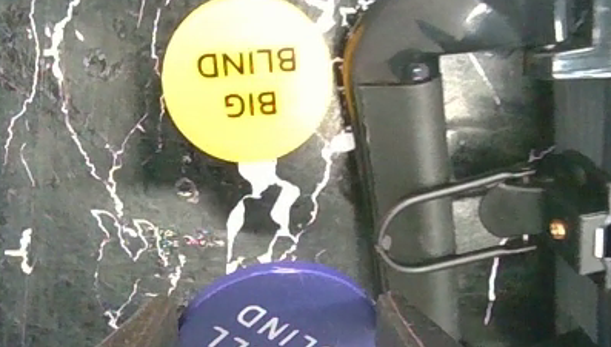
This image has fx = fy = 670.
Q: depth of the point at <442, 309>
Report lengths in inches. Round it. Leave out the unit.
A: 8
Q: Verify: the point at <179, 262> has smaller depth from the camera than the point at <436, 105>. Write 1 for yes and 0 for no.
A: 0
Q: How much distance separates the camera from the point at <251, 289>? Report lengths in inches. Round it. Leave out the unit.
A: 5
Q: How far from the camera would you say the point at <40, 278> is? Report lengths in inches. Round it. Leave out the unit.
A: 8
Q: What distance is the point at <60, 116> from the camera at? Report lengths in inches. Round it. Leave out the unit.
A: 8
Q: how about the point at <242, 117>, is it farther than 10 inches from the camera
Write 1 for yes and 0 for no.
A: 0
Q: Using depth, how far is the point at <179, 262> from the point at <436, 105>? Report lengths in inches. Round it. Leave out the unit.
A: 4
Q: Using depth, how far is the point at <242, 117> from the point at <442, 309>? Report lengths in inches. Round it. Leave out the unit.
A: 3
